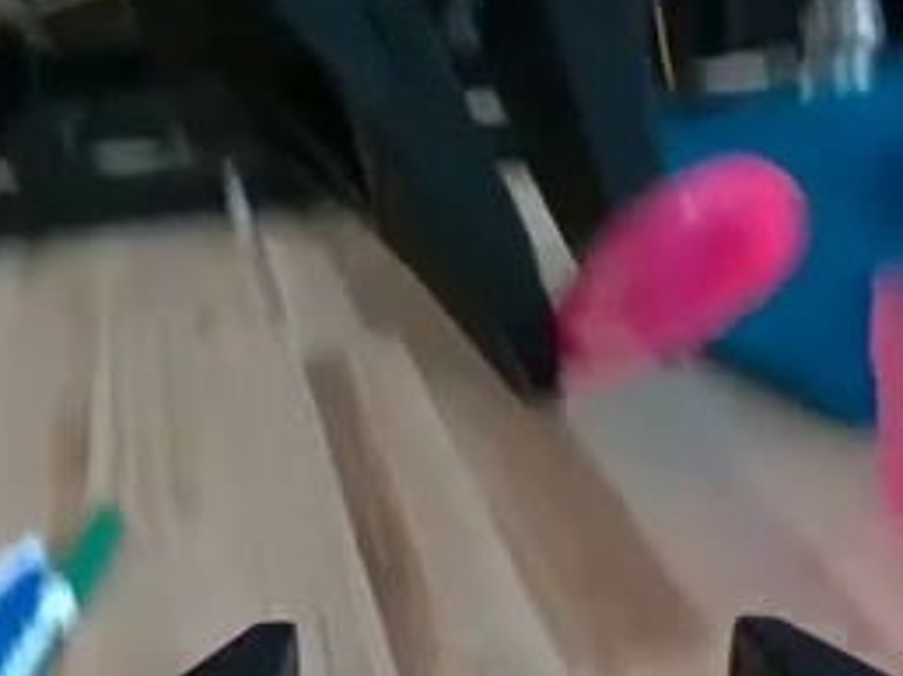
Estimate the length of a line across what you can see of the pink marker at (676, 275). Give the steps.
Actual size ≈ 1.5 cm
Opposite edges: (628, 208), (716, 331)
Apparent size = sqrt((716 - 628)^2 + (331 - 208)^2) = 151 px
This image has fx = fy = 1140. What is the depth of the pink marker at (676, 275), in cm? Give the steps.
Depth = focal length * actual size / apparent size = 1140 * 1.5 / 151 = 11.3 cm
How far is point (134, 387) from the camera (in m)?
0.48
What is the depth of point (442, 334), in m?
0.50
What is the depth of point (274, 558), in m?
0.36
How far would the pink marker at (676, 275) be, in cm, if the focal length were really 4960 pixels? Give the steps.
Depth = focal length * actual size / apparent size = 4960 * 1.5 / 151 = 49.3 cm
